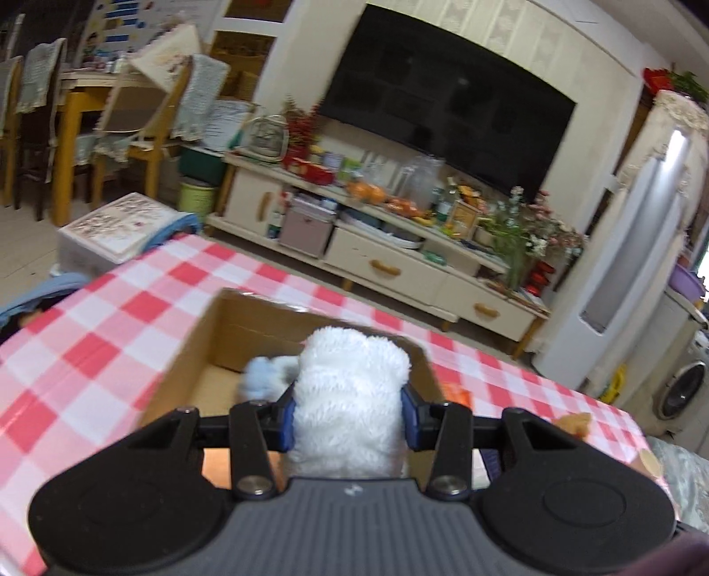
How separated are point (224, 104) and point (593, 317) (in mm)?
2151

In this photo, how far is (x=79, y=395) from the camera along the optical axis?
0.720 feet

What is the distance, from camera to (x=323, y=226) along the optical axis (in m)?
1.367

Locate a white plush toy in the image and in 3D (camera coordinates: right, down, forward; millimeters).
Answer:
(350, 395), at (-1, 32, 122)

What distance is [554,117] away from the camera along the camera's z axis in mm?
1202

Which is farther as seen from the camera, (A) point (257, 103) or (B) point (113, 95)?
(A) point (257, 103)

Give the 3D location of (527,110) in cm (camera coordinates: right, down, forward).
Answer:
(84.5, -96.6, 122.0)

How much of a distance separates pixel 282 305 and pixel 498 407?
35.9 centimetres

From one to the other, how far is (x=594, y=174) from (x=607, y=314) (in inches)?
30.41

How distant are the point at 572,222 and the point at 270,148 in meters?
1.617

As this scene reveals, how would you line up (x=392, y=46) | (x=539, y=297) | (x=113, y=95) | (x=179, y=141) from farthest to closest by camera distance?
(x=539, y=297) → (x=179, y=141) → (x=392, y=46) → (x=113, y=95)

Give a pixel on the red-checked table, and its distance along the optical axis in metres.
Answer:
[111, 319], 0.312 metres

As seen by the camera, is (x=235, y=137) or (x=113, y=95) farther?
(x=235, y=137)

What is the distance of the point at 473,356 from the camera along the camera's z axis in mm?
560

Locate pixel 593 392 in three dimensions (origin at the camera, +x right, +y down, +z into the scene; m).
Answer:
(1.259, 0.428, 1.357)

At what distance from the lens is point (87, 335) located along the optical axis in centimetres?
27.7

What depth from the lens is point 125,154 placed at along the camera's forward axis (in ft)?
3.744

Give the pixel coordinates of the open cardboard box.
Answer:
(191,355)

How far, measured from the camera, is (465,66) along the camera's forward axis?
46.25 inches

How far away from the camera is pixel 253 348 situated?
0.317 meters
